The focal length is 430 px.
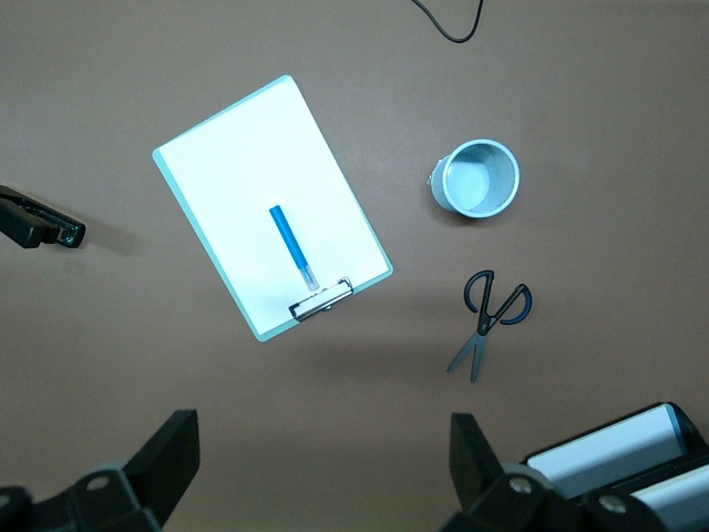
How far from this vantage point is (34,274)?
2.032ft

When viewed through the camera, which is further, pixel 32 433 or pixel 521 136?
pixel 32 433

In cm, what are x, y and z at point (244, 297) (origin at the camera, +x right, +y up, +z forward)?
(-16.2, -4.3, 61.5)

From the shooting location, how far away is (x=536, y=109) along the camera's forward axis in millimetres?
577

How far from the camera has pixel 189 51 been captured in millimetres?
579

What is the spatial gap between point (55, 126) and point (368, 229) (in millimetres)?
460

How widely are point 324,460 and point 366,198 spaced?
0.39 meters

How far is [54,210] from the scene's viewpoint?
607 mm

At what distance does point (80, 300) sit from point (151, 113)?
29.0 centimetres

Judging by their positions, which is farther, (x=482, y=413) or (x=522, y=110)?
(x=482, y=413)

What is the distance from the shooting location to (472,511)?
9.4cm

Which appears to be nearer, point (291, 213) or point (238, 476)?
point (291, 213)

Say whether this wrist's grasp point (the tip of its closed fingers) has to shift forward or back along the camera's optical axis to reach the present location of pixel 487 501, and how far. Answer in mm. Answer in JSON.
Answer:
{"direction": "back", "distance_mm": 63}

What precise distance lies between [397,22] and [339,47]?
0.08 m

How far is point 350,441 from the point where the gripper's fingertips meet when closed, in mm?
515

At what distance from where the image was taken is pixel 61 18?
0.58m

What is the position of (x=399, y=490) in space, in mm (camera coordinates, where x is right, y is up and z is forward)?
(64, -337, 646)

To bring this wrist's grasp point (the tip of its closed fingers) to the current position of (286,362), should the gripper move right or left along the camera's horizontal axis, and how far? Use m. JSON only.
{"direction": "left", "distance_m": 0.093}

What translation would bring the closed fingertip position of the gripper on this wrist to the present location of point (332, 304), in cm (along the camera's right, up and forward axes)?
(-2.4, 0.8, 45.0)

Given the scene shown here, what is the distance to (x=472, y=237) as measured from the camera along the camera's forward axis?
1.966 feet

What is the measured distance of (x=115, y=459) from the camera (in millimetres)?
650

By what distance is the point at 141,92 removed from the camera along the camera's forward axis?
58.6cm

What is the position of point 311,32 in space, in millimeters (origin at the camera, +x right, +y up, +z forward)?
(-61, 316, 572)

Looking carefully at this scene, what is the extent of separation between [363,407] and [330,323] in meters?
0.14

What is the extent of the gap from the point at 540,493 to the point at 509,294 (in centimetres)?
53.4
